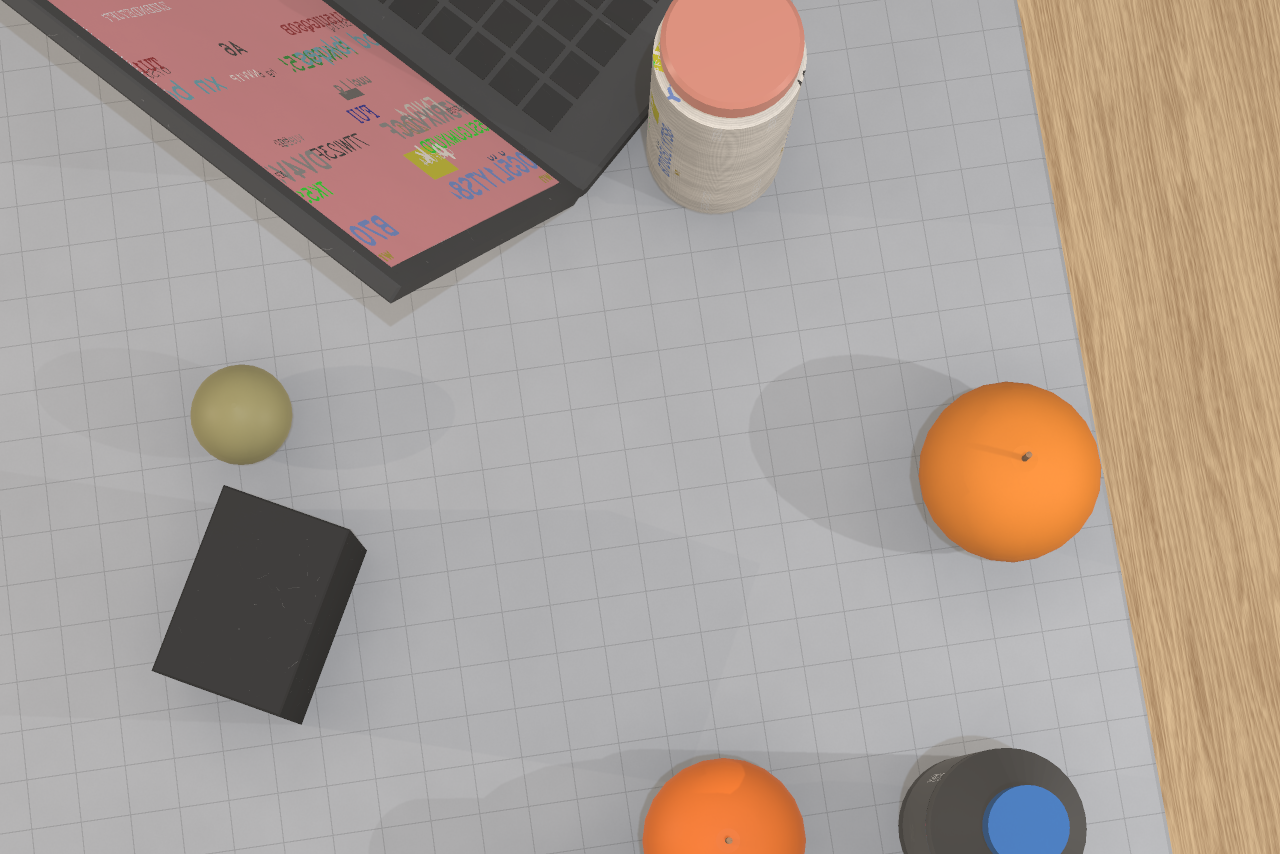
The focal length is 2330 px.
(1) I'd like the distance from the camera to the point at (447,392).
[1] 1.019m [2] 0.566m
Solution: 1
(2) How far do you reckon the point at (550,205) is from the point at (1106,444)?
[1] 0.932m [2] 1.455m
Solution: 1
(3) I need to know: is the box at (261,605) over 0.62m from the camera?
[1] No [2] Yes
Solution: 2
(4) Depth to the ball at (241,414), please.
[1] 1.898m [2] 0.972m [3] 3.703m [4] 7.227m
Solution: 2
